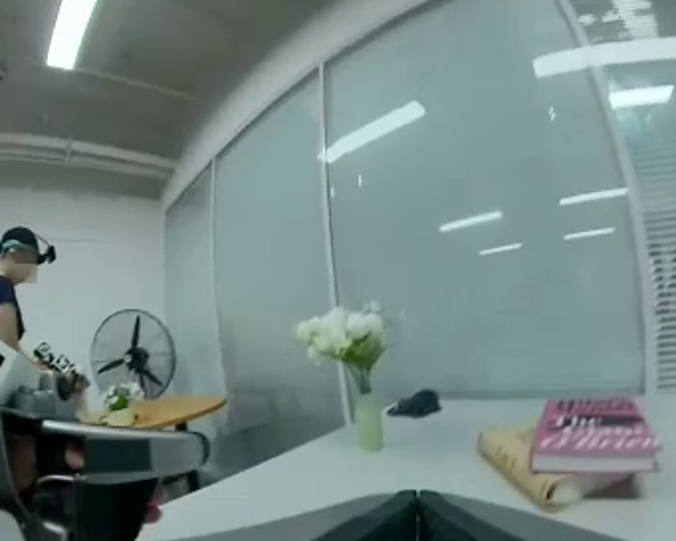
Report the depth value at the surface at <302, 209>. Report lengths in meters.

1.53

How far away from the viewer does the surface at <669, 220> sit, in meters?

0.51

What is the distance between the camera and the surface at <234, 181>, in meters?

2.08

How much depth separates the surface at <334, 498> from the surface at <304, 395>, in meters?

1.03

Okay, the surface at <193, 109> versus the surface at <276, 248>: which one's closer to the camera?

surface at <276, 248>

